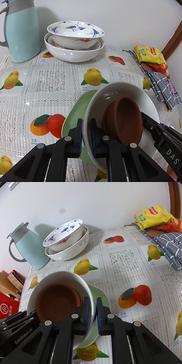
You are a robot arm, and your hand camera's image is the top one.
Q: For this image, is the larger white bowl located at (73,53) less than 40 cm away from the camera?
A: yes
